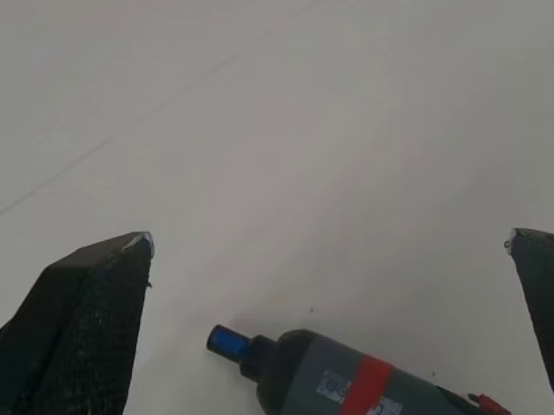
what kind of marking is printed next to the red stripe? small speckled, code-like patches
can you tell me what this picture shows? two dark gripper fingers are held open above a pale surface, with a dark grey, tool-like cylinder with a blue tip and a red stripe lying at the bottom.
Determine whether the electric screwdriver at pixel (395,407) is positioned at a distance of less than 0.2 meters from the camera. Yes.
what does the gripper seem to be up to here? it looks like the open gripper is moving in to pick up the object lying below it.
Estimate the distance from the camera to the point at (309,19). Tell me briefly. 0.28 meters.
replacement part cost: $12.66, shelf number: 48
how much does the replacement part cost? the replacement part costs $12.66.
